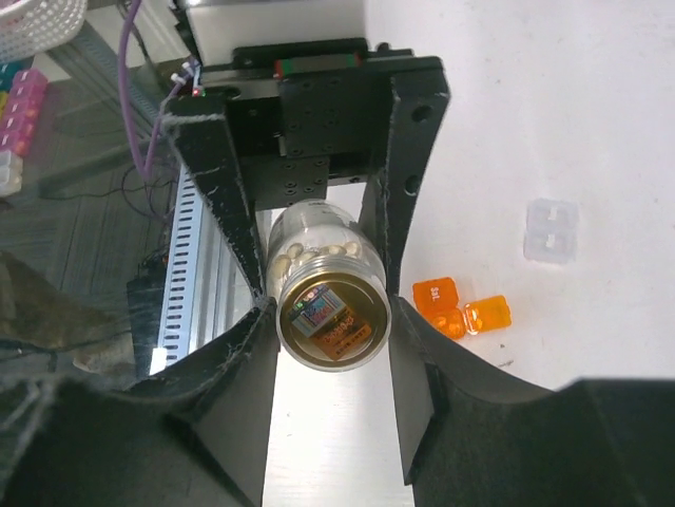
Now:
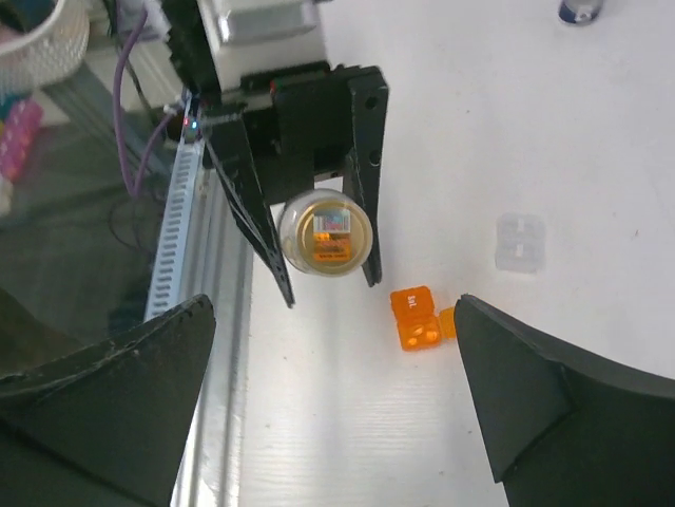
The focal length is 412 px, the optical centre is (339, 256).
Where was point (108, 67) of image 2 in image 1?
[111, 24]
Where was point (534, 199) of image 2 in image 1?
[568, 182]
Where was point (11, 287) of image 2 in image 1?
[28, 267]
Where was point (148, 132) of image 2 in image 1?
[157, 98]
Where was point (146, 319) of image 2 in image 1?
[163, 303]
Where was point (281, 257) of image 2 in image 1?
moved
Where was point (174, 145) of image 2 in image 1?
hidden
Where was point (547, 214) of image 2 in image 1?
[582, 200]
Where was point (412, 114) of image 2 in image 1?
hidden
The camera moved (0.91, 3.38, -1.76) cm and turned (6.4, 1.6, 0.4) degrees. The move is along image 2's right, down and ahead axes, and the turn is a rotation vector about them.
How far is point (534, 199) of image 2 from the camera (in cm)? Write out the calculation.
Match in image 1: (568, 182)
Lens distortion: small
With the camera's turn undone = (568, 182) rotated by (-6.4, -1.6, -0.4) degrees = (550, 228)
Shift in y = 228 - 199 = 29 px
Pixels from centre = 228 - 256 = -28 px
Depth = (focal length * move down - pixels from centre * move ahead) / shift = (412 * 3.38 - (-28) * (-1.76)) / 29 = (1392.56 - 49.28) / 29 = 1343.28 / 29 = 46.3 cm
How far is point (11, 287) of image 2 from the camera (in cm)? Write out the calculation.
Match in image 1: (28, 267)
Lens distortion: small
With the camera's turn undone = (28, 267) rotated by (-6.4, -1.6, -0.4) degrees = (7, 316)
Shift in y = 316 - 287 = 29 px
Pixels from centre = 316 - 256 = 60 px
Depth = (focal length * move down - pixels from centre * move ahead) / shift = (412 * 3.38 - 60 * (-1.76)) / 29 = (1392.56 - (-105.6)) / 29 = 1498.16 / 29 = 51.7 cm
